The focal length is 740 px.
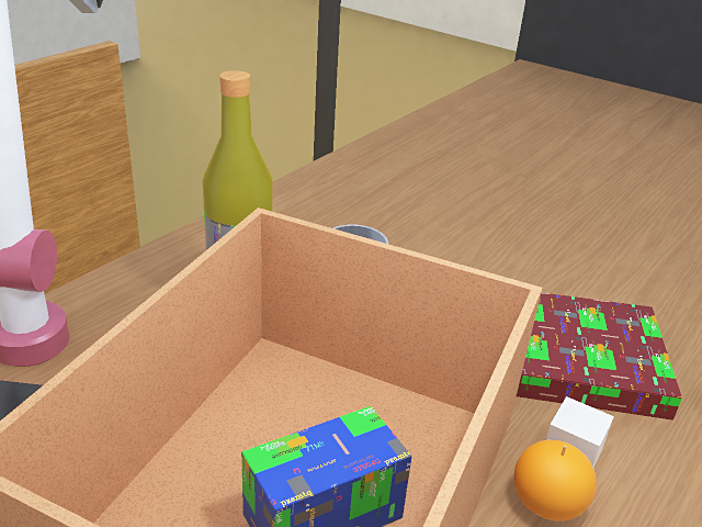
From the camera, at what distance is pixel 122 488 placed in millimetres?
666

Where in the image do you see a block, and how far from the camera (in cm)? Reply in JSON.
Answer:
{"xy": [580, 427], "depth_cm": 71.6}

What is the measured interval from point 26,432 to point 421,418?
0.396 meters

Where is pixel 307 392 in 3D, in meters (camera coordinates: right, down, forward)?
(-0.046, 0.138, 0.793)

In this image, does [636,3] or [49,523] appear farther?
[636,3]

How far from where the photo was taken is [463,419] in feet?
2.542

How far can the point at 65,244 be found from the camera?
6.518 ft

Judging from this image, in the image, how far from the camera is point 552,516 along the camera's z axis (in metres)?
0.656

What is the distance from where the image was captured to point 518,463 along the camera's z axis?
2.226ft

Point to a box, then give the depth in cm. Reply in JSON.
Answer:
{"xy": [328, 475], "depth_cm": 59.7}

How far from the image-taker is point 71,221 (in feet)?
6.483

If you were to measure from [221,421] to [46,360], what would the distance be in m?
0.219

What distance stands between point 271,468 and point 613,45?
4.643 ft

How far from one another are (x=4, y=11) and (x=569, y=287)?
0.740m

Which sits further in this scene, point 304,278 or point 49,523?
point 304,278

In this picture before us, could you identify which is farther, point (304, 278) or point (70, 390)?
point (304, 278)

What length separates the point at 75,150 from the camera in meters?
1.901

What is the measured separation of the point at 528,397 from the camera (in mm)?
813

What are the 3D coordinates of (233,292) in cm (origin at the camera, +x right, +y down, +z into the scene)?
(-12.2, 3.0, 76.4)
